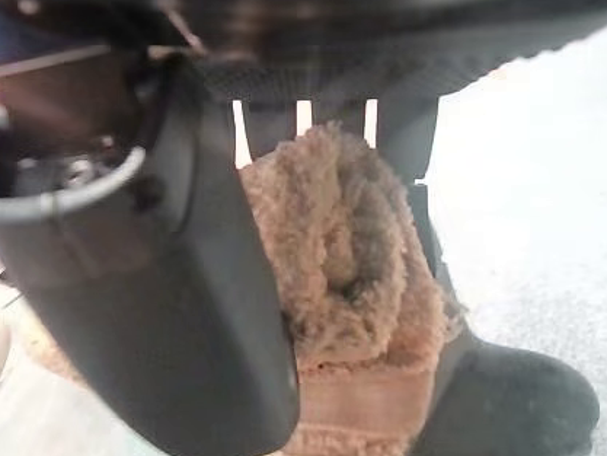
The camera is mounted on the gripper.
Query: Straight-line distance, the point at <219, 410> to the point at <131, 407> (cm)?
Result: 1.5 centimetres
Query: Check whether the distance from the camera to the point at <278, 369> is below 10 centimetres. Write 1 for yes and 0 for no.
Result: 1
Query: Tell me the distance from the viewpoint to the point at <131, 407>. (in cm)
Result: 7.4 centimetres
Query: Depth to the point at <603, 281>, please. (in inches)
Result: 18.5 inches
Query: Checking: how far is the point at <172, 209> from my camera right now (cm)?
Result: 5.7 centimetres
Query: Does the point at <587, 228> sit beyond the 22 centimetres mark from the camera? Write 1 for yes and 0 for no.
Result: 1
